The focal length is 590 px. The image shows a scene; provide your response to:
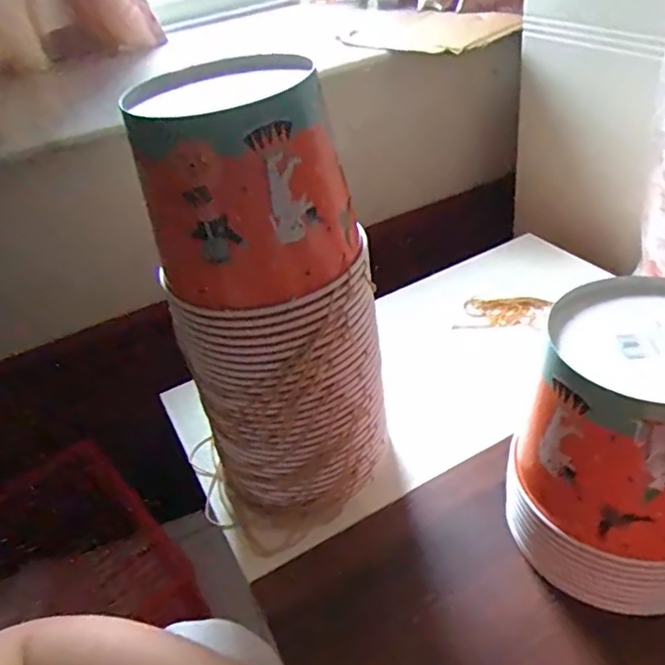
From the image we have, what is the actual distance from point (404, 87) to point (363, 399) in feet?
1.99

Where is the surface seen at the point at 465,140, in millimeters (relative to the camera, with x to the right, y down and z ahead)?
(242, -350, 1080)

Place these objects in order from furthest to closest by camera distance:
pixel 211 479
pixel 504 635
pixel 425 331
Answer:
pixel 425 331 > pixel 211 479 > pixel 504 635

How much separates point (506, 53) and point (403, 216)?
0.32 metres

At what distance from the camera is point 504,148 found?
1129mm

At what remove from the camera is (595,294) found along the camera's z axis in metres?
0.43

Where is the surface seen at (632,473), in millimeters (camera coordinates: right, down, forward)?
(186, 88, 367)

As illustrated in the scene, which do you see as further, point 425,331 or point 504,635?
point 425,331

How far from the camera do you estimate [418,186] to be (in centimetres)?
110.3

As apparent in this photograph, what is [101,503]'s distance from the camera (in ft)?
3.20

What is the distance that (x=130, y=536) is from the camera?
1002mm

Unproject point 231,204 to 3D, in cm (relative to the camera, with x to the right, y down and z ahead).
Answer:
(-6.5, -8.2, 38.1)

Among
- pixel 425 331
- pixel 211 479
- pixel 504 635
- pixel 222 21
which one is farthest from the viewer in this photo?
pixel 222 21

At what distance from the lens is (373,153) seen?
38.80 inches

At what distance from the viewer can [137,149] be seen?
40.6cm

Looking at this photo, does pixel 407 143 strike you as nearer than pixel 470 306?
No

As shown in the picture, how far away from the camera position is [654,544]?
0.40 m

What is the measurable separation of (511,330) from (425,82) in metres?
0.45

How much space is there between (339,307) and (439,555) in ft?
0.74

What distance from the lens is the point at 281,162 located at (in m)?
0.38

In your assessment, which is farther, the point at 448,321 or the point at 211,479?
the point at 448,321

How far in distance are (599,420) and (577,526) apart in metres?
0.09

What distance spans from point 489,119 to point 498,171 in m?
0.13
